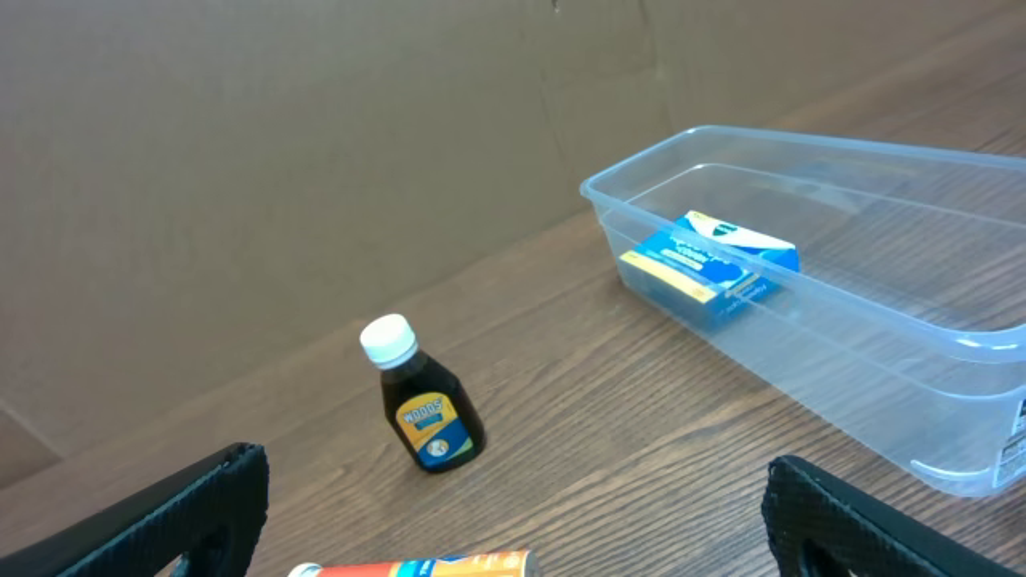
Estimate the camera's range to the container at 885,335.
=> 0.206 meters.
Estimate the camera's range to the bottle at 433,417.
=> 0.326 meters.
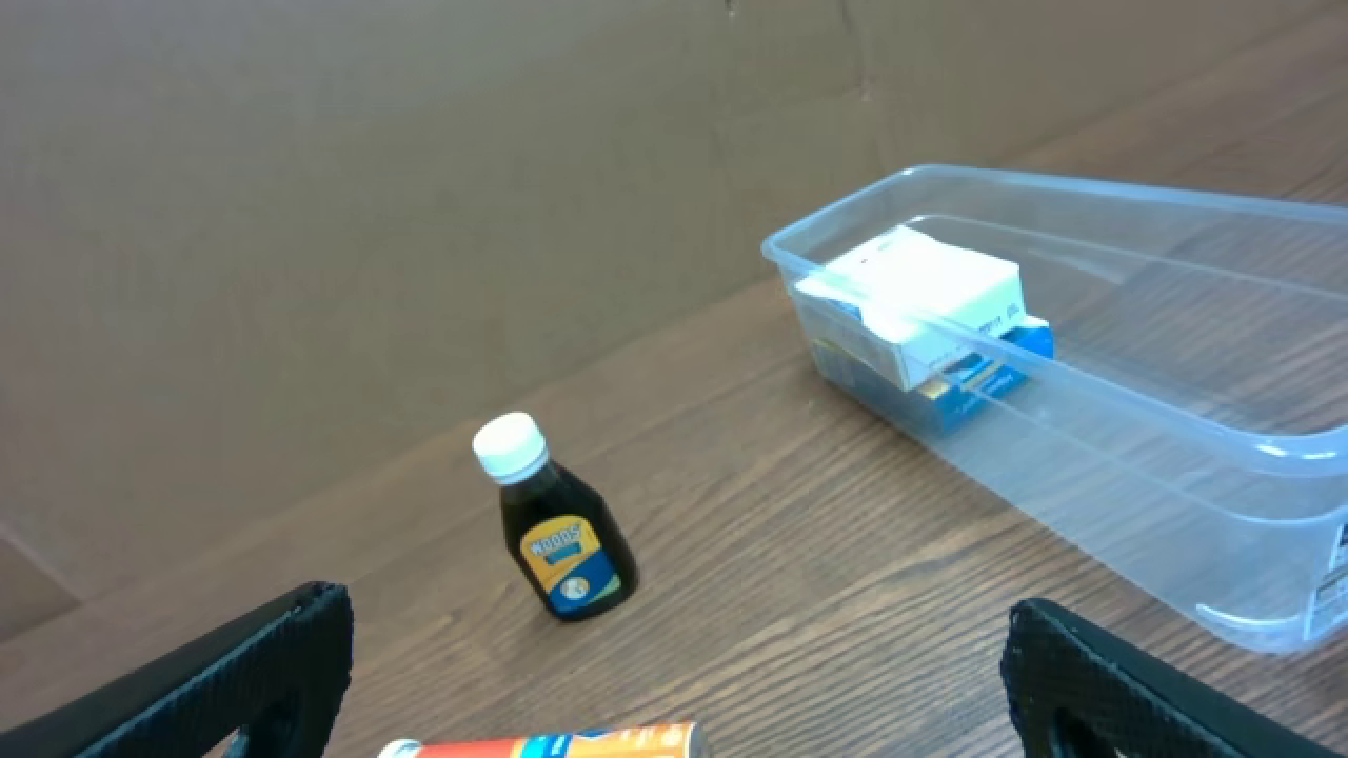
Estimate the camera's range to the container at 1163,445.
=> 0.207 meters.
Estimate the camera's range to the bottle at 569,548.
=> 0.326 meters.
